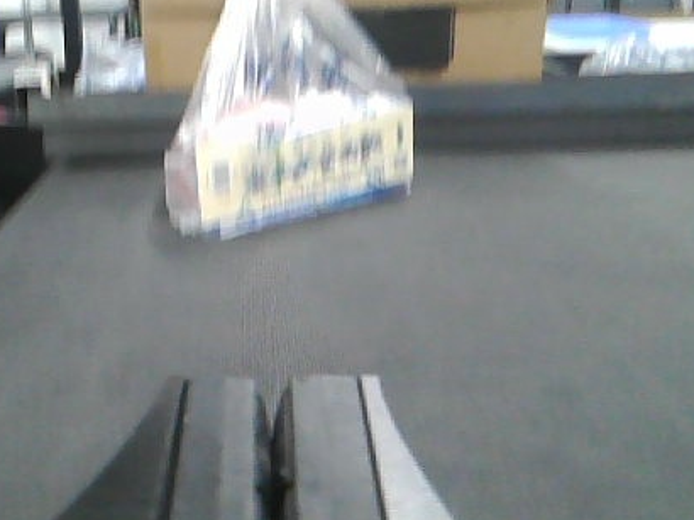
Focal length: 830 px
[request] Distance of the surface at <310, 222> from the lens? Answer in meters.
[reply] ~0.698 m
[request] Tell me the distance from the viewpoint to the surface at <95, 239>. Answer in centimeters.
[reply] ~66.1 cm
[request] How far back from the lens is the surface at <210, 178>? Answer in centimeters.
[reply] ~64.6 cm
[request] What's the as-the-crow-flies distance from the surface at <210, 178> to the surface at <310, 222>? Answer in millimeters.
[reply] ~98 mm
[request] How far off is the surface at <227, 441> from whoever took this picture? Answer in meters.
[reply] ~0.092 m
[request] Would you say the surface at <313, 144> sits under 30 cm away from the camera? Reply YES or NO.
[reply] NO
